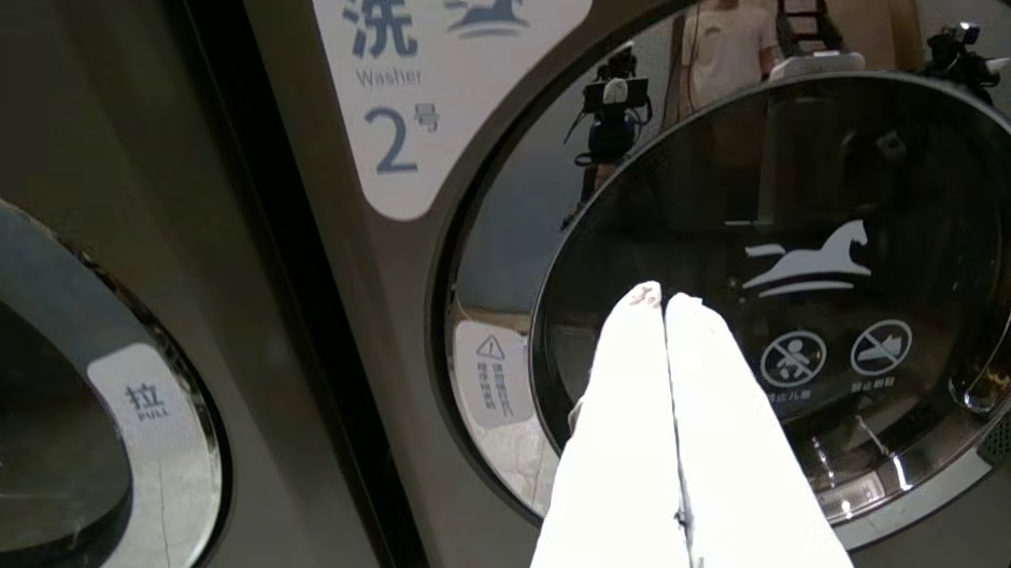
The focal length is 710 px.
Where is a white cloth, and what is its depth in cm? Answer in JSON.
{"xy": [729, 34], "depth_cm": 39.5}
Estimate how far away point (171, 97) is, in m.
0.415
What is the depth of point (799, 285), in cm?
51.4
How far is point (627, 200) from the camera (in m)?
0.457
